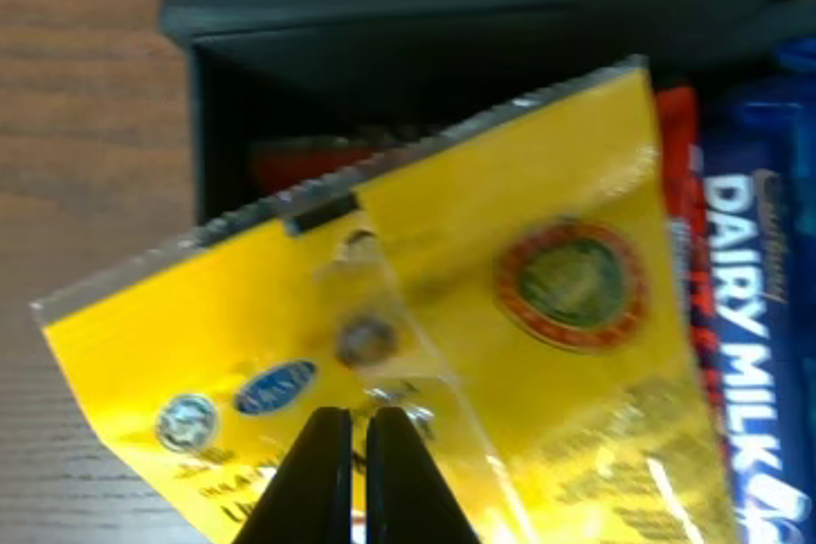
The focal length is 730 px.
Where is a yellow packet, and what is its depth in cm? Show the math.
Location: (466, 306)
Endpoints: (114, 447), (684, 327)
Span in pixels = √((684 − 114)² + (447 − 327)²) = 582 px
True span ≈ 10.2 cm
Depth = focal length × true span ÷ span in pixels = 730 × 10.2 ÷ 582 = 12.8 cm
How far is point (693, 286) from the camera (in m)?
0.184
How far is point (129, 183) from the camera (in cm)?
22.3
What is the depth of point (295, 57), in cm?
16.0
